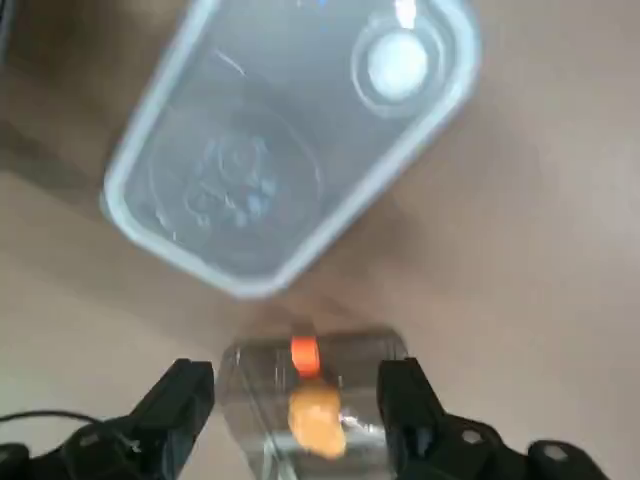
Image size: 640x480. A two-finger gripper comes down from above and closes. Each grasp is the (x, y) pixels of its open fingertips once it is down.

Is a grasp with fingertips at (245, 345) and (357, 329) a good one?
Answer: No

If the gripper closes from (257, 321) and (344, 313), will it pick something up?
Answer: No

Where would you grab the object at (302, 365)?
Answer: [[275, 383], [353, 378]]

